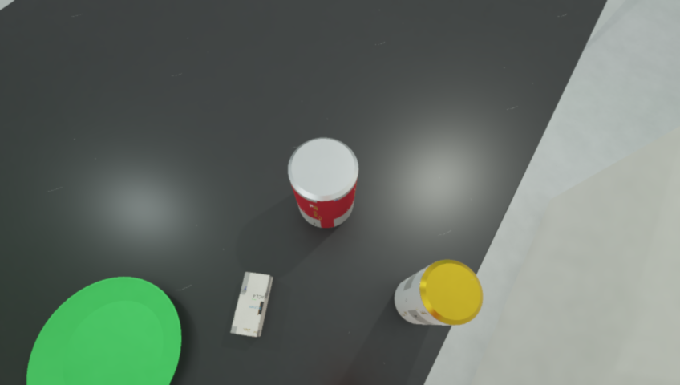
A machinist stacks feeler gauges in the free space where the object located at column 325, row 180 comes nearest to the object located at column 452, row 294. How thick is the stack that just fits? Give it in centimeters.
Approximately 10.5 centimeters
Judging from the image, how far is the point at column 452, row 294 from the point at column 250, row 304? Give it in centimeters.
Approximately 22.4 centimeters
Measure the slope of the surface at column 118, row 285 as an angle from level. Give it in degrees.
Approximately 30 deg
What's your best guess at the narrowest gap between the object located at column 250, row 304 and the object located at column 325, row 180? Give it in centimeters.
Approximately 8.2 centimeters
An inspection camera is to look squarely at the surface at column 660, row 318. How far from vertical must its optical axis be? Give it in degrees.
Approximately 90 deg
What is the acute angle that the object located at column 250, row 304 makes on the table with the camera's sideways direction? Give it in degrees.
Approximately 82 deg
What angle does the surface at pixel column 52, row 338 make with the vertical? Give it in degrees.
Approximately 62 deg
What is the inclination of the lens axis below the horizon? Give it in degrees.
Approximately 68 deg
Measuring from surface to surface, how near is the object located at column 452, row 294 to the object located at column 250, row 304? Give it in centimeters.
Approximately 15.1 centimeters
